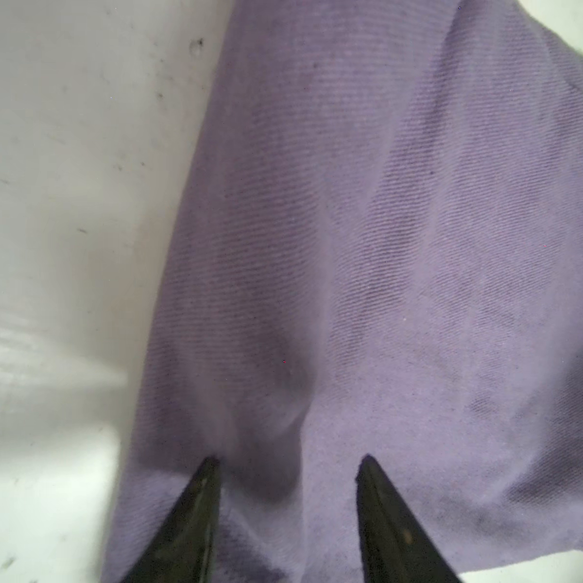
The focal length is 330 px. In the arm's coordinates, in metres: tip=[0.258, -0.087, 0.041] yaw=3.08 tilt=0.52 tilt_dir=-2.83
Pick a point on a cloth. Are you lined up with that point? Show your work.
Cloth: at (377, 253)
Spot straight below the gripper: (251, 412)
Offset right in the image ~ 0.041 m
Offset up in the image ~ 0.054 m
Image right, in the arm's axes = (cos(yaw), sin(yaw)) = (cos(3.08), sin(3.08)) = (-0.998, 0.062)
Image up, in the arm's axes = (-sin(yaw), cos(yaw)) = (-0.062, -0.998)
Move = offset right * image right + offset up * image up = 0.041 * (-0.998, 0.062) + 0.054 * (-0.062, -0.998) = (-0.044, -0.051) m
Goal = tip + move = (0.258, -0.087) + (-0.044, -0.051) = (0.214, -0.138) m
Distance to move = sqrt((-0.044)**2 + (-0.051)**2) = 0.067 m
Lined up (within 0.02 m)? 0.067 >= 0.02, so no
